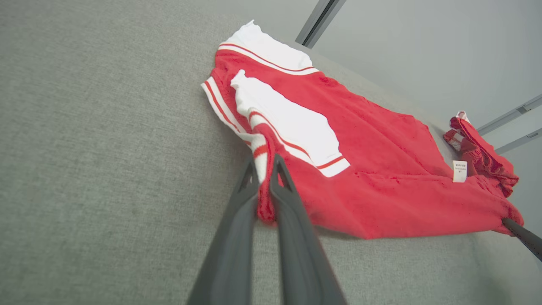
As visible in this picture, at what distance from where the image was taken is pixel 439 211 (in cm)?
24.9

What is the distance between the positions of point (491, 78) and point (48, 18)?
1267 millimetres

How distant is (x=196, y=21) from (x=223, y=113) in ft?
0.59

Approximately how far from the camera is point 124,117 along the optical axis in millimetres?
165

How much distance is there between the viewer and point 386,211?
220 mm

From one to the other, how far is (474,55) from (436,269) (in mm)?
868

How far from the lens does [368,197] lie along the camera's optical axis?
21.9 cm

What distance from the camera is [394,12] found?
621 millimetres

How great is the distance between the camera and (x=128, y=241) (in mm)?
127

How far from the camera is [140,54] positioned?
0.21m

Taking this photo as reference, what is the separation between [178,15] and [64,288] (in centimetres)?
30.7

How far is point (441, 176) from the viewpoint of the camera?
0.904 feet

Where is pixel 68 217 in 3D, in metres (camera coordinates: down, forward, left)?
(0.044, 0.120, 0.122)

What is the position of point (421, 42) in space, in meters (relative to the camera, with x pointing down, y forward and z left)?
(-0.356, 0.690, -0.521)

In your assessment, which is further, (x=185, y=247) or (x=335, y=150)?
(x=335, y=150)

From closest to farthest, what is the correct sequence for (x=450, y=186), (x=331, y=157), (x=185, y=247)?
(x=185, y=247)
(x=331, y=157)
(x=450, y=186)

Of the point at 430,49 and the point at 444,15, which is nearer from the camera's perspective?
the point at 444,15

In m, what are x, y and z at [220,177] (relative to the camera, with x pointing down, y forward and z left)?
(0.027, 0.174, 0.042)

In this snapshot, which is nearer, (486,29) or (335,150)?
(335,150)

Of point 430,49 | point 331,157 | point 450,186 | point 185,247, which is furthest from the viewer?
point 430,49

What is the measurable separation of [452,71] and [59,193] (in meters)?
1.11

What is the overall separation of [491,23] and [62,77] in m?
1.07

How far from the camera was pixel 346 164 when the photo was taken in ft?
0.79
